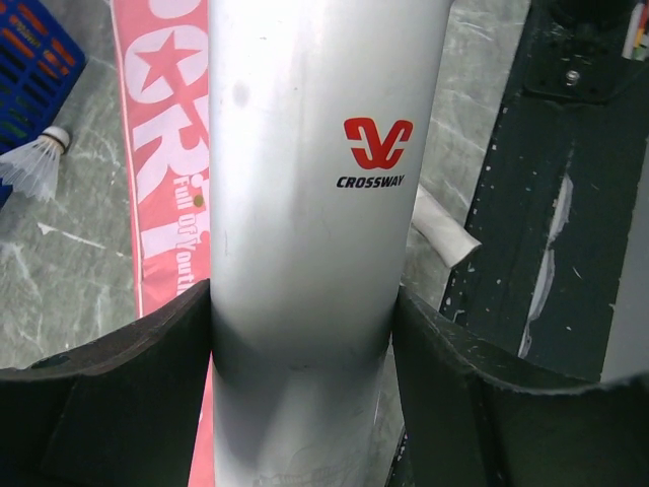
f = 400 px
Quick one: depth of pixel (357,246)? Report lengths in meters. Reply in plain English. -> Close to 0.102 metres.
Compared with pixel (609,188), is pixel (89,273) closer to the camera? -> nope
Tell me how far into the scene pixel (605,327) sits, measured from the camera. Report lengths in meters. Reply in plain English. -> Close to 0.287 metres.
